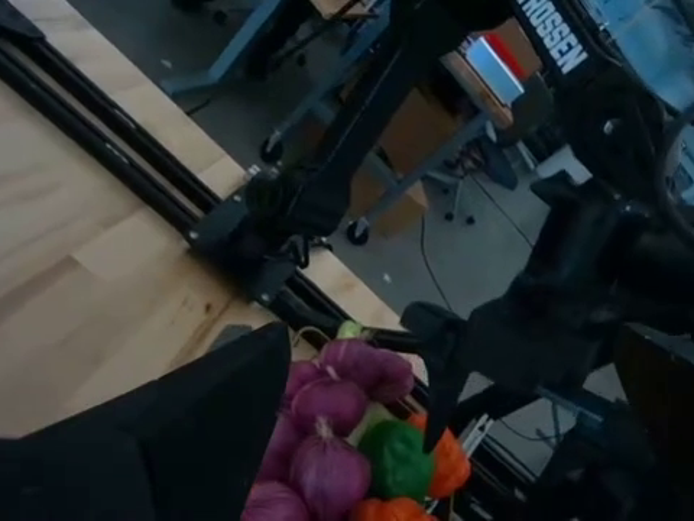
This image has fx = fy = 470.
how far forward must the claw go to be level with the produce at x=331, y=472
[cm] 11.1 cm.
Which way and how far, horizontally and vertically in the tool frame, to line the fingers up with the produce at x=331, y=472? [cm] Left: 5.8 cm, down: 14.5 cm.
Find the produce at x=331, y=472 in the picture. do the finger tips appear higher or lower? Higher.
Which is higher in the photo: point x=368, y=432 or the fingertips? The fingertips.
